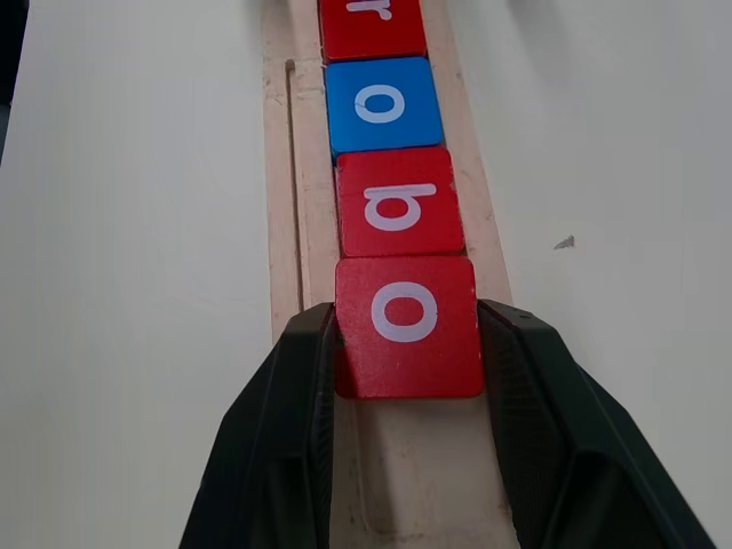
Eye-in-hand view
The distance between the lens and point (122, 177) is 12.7 centimeters.
The camera is separated from point (320, 238) by 11.4 centimeters.
The actual distance between point (122, 177) and point (320, 238) is close to 6.2 centimeters.
